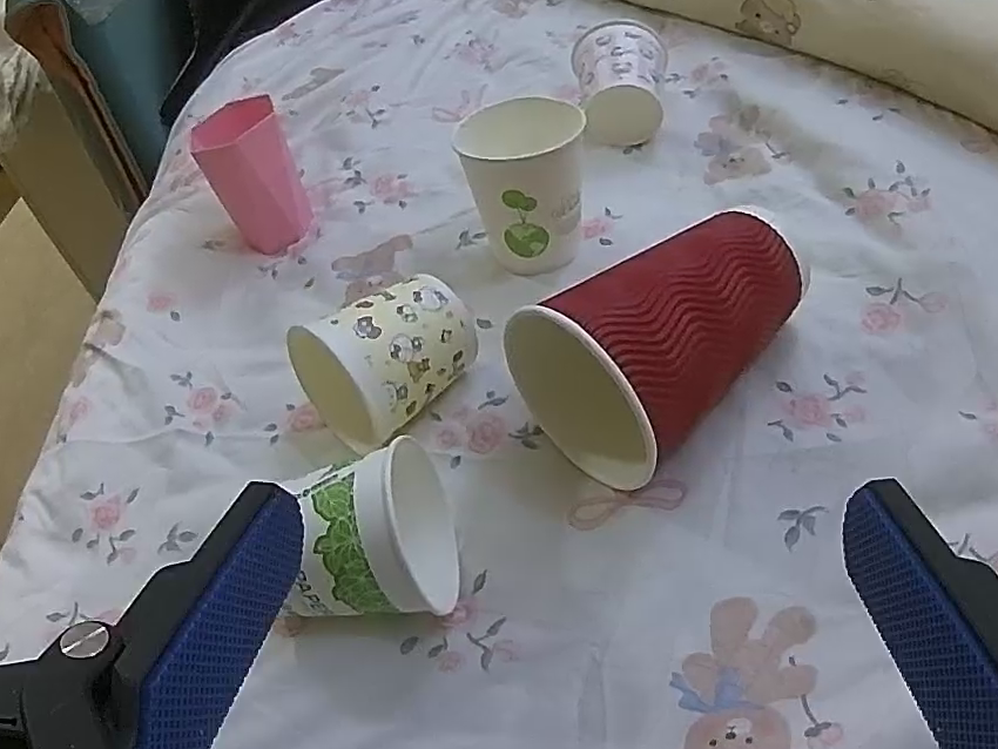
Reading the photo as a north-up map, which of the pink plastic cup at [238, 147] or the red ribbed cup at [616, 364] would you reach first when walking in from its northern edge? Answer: The pink plastic cup
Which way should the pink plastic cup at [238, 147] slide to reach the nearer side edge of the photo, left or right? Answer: Left
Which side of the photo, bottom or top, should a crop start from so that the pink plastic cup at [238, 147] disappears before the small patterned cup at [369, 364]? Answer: Top
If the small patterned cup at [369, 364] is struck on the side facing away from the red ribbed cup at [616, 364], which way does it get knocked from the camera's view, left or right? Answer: Right
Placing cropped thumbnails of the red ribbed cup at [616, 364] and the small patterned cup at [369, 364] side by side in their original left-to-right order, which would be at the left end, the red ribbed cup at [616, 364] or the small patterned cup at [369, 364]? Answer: The small patterned cup
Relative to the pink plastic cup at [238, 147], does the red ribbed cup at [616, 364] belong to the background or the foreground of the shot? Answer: The foreground
